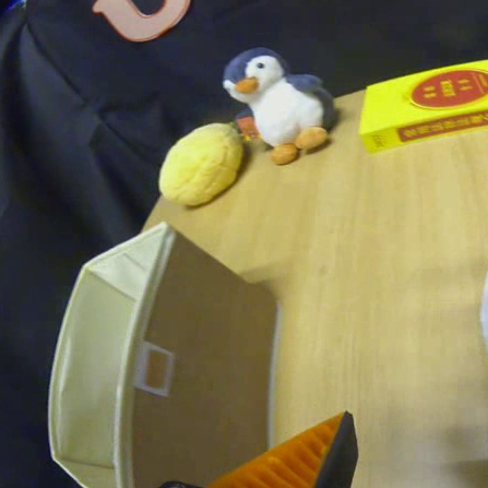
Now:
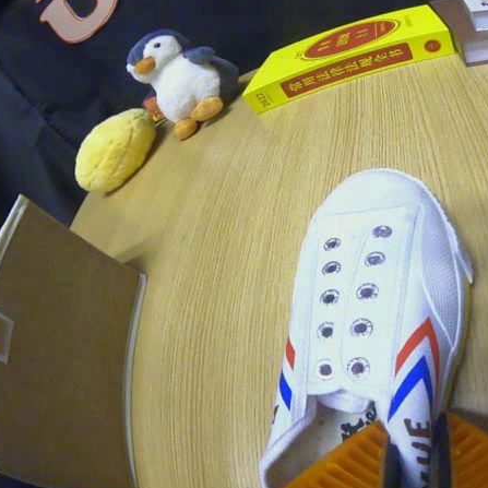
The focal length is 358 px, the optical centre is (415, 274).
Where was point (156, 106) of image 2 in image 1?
[252, 127]
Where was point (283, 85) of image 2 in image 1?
[399, 130]
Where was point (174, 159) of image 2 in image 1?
[277, 185]
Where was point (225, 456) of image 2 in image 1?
[396, 458]
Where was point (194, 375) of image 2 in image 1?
[360, 392]
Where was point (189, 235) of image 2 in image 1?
[328, 267]
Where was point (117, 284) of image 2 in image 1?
[262, 311]
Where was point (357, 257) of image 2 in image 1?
out of view
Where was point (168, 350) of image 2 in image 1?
[324, 372]
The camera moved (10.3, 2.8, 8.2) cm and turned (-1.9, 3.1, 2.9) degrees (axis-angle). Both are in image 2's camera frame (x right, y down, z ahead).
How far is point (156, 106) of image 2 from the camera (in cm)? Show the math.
Same point in image 1: (252, 127)
Lens distortion: too large to triangulate
Depth by eye: about 40.4 cm
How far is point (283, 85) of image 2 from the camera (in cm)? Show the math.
Same point in image 1: (399, 130)
Lens distortion: too large to triangulate
Depth by eye: about 35.9 cm
